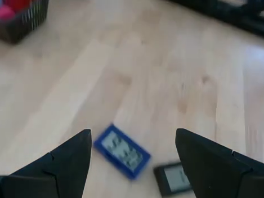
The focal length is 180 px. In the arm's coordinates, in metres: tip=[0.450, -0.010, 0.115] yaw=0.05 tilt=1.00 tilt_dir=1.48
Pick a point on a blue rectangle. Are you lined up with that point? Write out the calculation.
Blue rectangle: at (122, 150)
Where the gripper would land if lowered vertically: (102, 181)
Error right in the image ≈ 0.020 m
Error up in the image ≈ 0.032 m
Image right, in the arm's axes = (cos(yaw), sin(yaw)) = (cos(0.05), sin(0.05)) = (0.999, 0.050)
Image up, in the arm's axes = (-sin(yaw), cos(yaw)) = (-0.050, 0.999)
Move = error right × image right + error up × image up = 0.020 × (0.999, 0.050) + 0.032 × (-0.050, 0.999) = (0.018, 0.033) m
Goal = tip + move = (0.450, -0.010) + (0.018, 0.033) = (0.468, 0.023) m
Length of the move = √(0.018² + 0.033²) = 0.038 m
Lined up (within 0.02 m)? 0.038 ≥ 0.02, so no
